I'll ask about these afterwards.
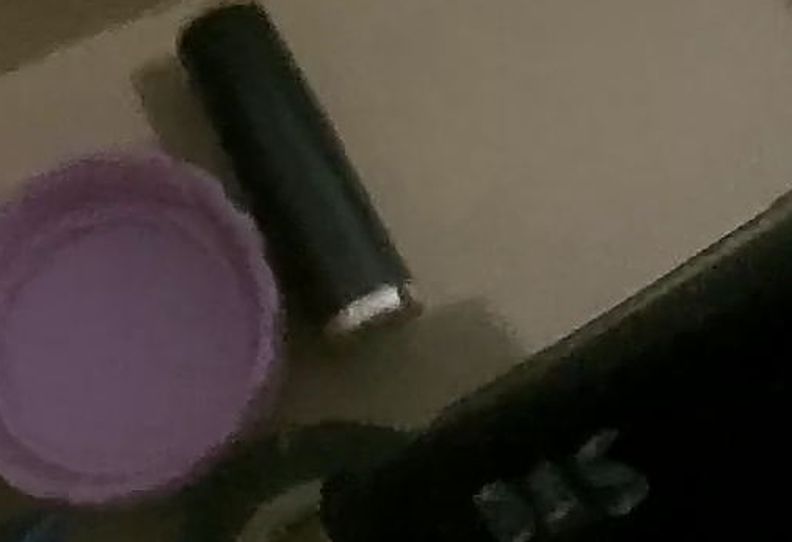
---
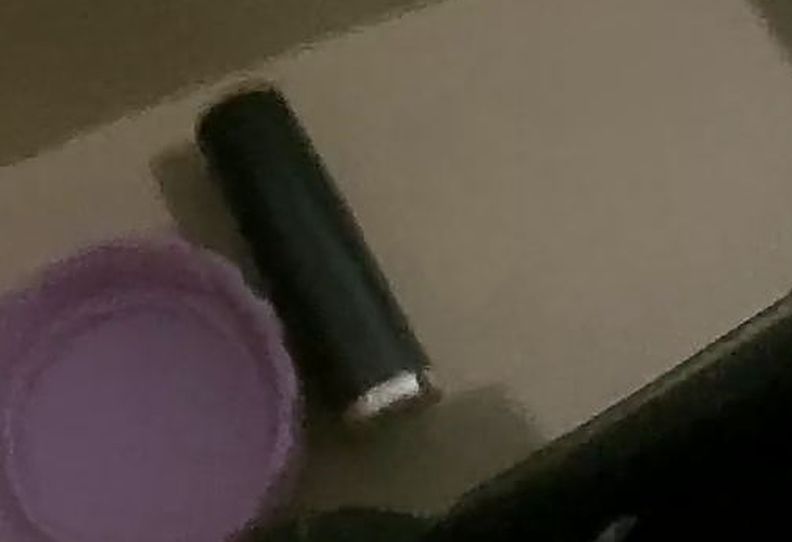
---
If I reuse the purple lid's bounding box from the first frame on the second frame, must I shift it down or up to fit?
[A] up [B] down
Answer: B
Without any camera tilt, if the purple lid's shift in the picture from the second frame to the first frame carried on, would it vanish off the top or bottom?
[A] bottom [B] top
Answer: B
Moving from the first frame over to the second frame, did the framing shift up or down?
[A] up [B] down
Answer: A
